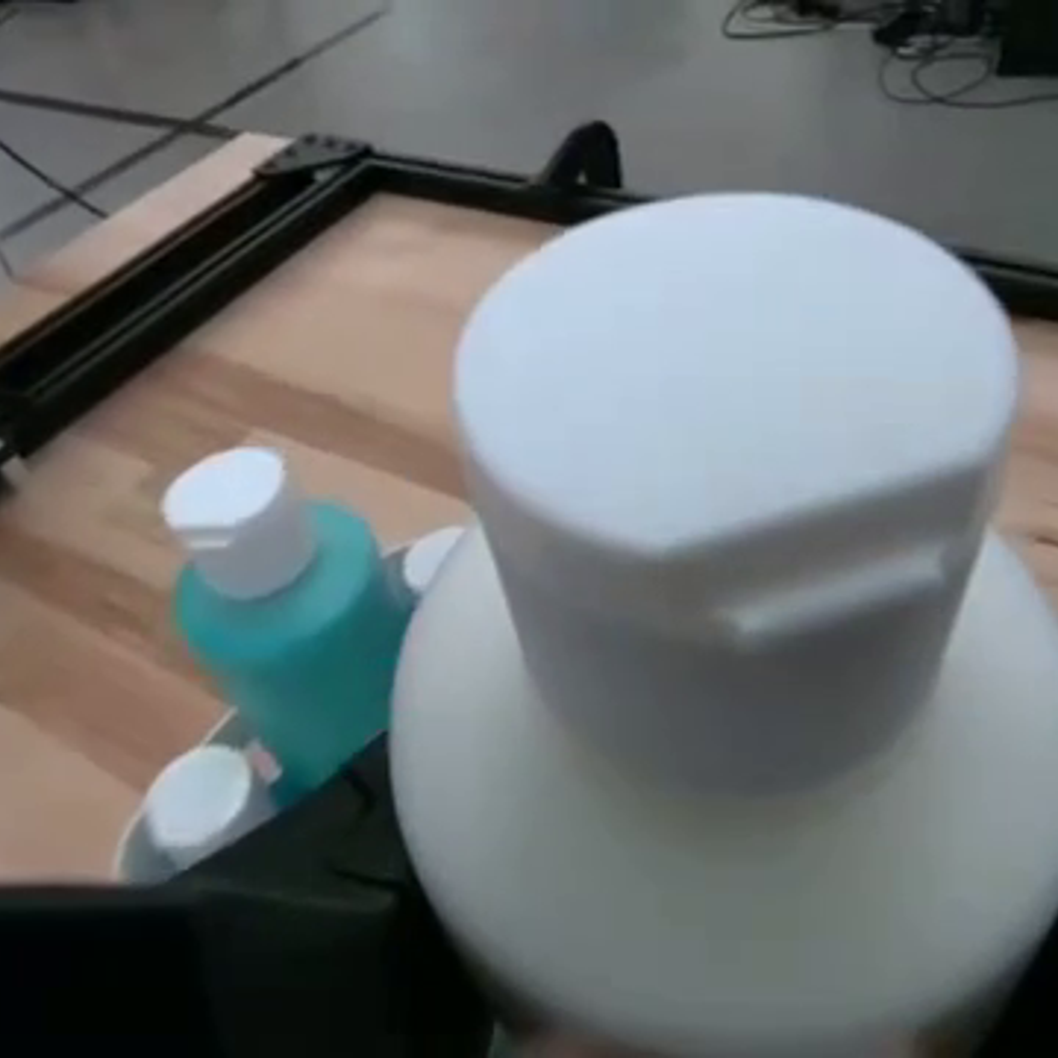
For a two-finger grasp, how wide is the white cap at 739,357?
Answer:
2.3 cm
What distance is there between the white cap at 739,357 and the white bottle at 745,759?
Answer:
2.0 cm
